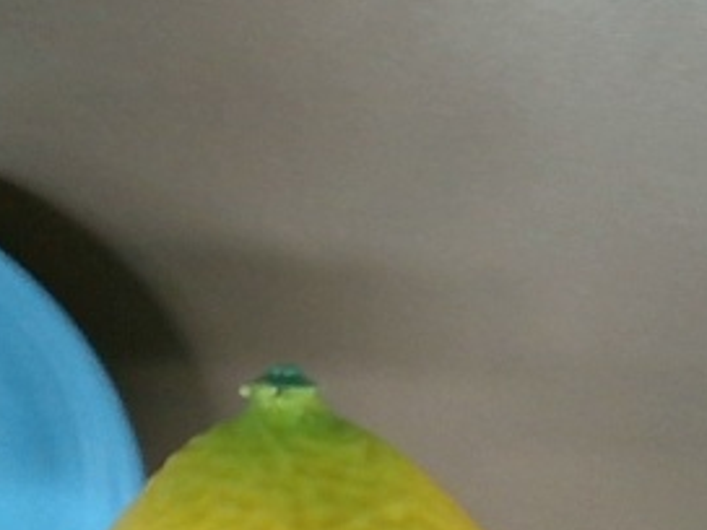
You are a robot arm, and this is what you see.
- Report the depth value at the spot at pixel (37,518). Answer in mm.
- 283 mm
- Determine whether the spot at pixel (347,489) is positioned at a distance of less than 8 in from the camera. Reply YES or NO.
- YES
